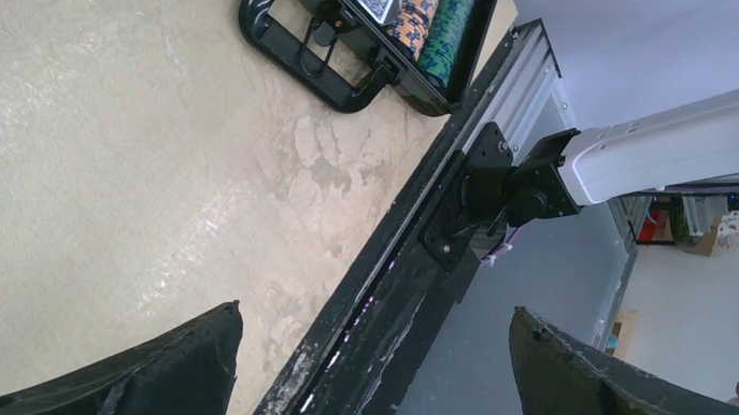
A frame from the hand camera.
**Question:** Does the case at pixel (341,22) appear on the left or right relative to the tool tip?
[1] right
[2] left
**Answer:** 2

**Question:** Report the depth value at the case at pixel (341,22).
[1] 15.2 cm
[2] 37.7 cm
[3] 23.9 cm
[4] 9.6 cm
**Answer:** 2

